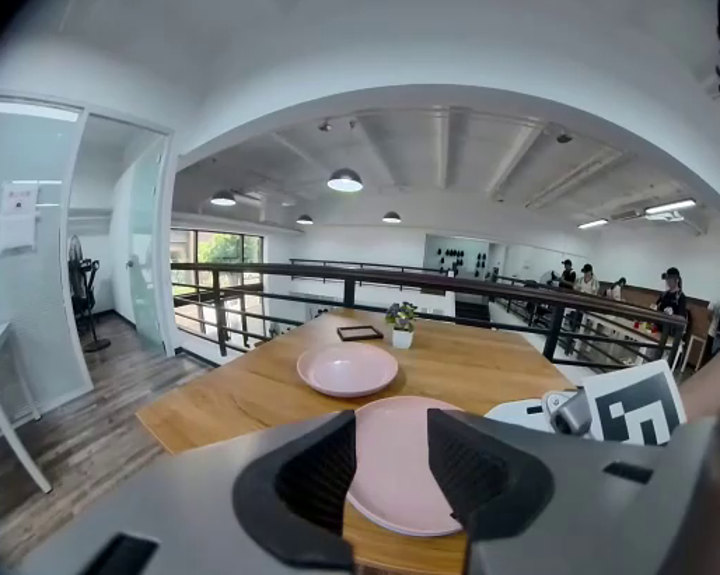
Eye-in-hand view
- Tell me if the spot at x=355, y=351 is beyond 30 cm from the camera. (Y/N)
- Y
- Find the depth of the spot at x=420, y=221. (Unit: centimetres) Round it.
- 590 cm
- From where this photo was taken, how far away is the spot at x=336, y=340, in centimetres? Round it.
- 72 cm
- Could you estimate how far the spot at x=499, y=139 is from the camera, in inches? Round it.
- 120 in
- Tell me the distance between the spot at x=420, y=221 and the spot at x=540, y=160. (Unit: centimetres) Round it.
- 343 cm
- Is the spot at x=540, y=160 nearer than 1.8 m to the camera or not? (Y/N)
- N
